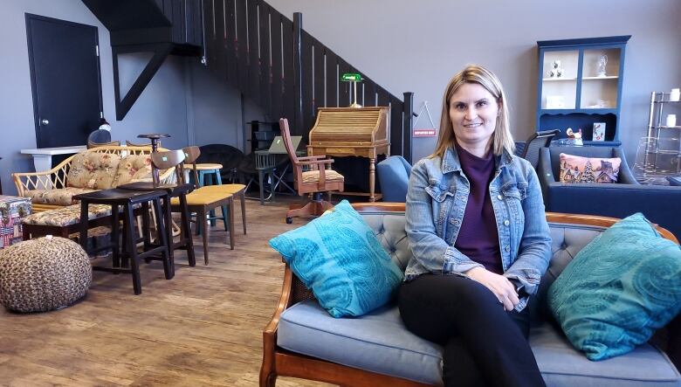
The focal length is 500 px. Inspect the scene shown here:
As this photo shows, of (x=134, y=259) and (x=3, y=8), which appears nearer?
(x=134, y=259)

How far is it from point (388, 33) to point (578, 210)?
16.0 ft

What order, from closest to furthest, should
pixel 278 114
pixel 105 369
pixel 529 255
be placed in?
pixel 529 255 < pixel 105 369 < pixel 278 114

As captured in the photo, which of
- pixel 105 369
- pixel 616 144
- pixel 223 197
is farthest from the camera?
pixel 616 144

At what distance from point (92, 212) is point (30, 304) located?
0.90m

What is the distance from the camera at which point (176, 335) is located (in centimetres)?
275

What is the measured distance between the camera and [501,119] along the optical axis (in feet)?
6.07

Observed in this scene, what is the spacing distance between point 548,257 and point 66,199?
4252mm

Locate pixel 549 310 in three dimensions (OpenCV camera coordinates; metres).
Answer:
(0.72, 0.40, 1.73)

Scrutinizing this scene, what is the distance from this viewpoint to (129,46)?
755 centimetres

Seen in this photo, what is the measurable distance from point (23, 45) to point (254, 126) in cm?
315

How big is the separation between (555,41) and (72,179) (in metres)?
5.65

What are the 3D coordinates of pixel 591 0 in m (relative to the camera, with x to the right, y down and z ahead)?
(3.14, -2.42, 6.30)

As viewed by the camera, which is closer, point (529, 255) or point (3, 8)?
point (529, 255)

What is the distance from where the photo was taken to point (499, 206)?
5.78 ft

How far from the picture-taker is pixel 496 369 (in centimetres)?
128

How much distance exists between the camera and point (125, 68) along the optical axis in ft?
25.6

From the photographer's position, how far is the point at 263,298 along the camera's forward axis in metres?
3.31

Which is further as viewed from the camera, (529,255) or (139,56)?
(139,56)

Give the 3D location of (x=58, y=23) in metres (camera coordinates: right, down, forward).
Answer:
(-3.82, -2.30, 6.80)

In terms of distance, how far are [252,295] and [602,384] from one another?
2383 mm

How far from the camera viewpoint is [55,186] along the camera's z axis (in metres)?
5.12

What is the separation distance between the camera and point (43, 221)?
11.8ft
